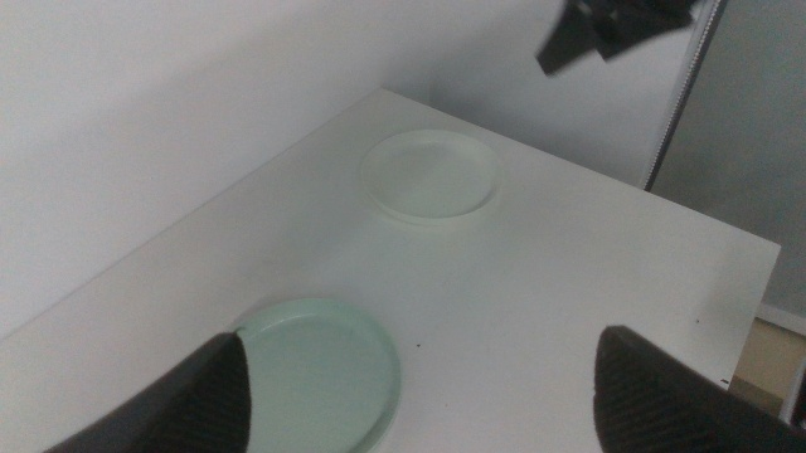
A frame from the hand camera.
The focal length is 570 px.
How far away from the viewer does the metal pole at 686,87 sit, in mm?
798 mm.
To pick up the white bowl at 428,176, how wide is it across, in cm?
18.6 cm.
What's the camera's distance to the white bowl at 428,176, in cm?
78.2 cm.
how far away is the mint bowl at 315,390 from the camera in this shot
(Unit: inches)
22.3 in.
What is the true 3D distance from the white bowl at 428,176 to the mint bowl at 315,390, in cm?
33.8 cm.
